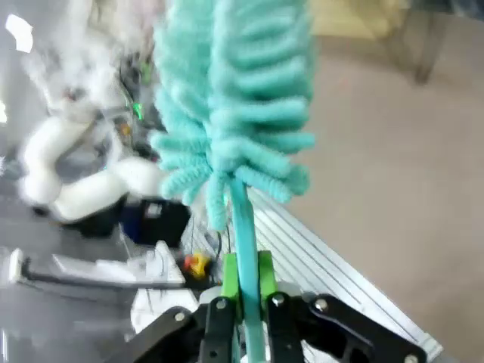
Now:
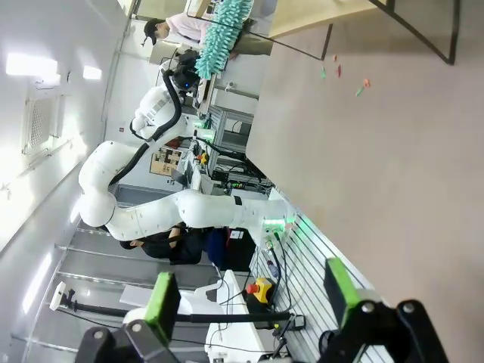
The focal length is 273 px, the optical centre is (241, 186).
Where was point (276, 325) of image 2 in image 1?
hidden
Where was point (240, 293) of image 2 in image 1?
[175, 264]
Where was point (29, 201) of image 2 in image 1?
out of view
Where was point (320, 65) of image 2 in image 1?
hidden
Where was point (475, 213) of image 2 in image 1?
[429, 196]
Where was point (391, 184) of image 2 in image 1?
[357, 168]
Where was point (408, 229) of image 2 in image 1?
[372, 205]
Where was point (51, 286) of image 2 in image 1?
out of view
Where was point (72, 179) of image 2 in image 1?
out of view
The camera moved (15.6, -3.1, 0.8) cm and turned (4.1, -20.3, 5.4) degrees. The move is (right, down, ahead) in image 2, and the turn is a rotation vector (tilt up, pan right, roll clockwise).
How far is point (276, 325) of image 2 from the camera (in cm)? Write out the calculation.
Match in image 1: hidden, so can't triangulate
Estimated depth: about 88.0 cm
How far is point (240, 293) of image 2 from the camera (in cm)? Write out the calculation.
Match in image 1: (175, 264)
Lens distortion: too large to triangulate
Estimated depth: about 106.4 cm
